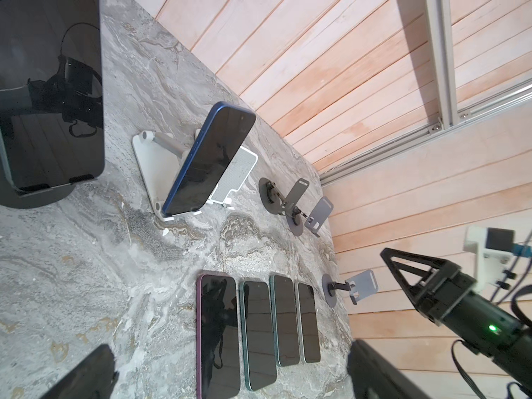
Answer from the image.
> What's the distance from my viewpoint to the phone located at (229, 121) (centimetres)? Format: JSON
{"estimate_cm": 24.5}
> Tell me the horizontal and vertical moves to align the end effector with the phone located at (229, 121). Give it in centimetres. Format: JSON Positive means right and up.
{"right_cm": 0.1, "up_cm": 6.2}
